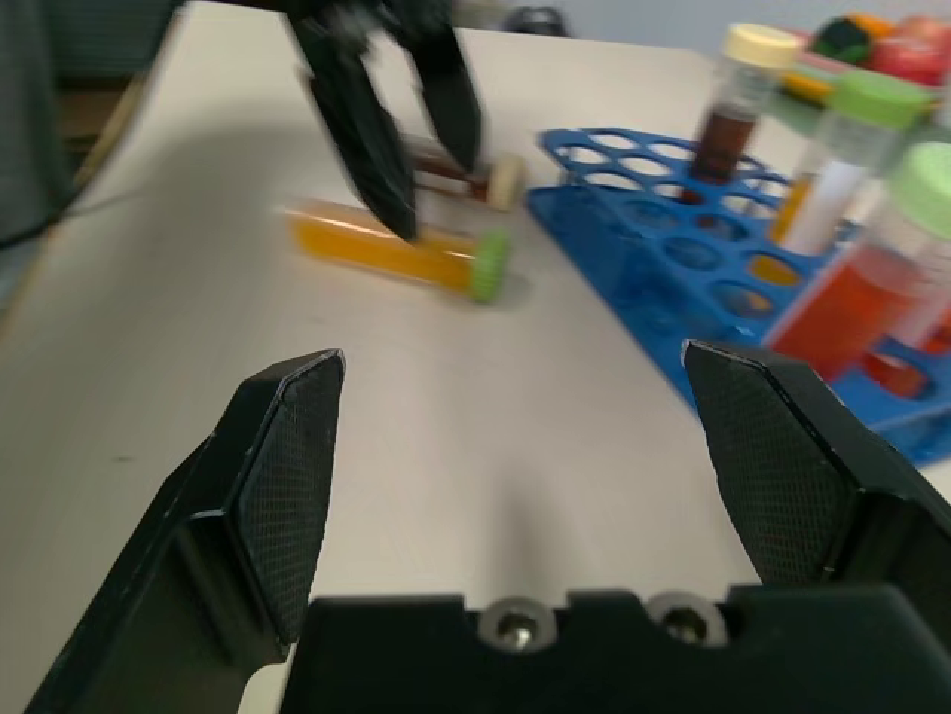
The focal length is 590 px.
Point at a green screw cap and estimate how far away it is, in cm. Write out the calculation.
Pixel: (494, 249)
Edges: (480, 302), (498, 230)
Apparent span = √((498 − 480)² + (302 − 230)²) = 74 px
Physical span ≈ 3.5 cm
Distance = focal length × physical span ÷ apparent span = 590 × 3.5 ÷ 74 = 27.9 cm
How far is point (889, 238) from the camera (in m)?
0.171
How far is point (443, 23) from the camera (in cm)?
24.4
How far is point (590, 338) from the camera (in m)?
0.269
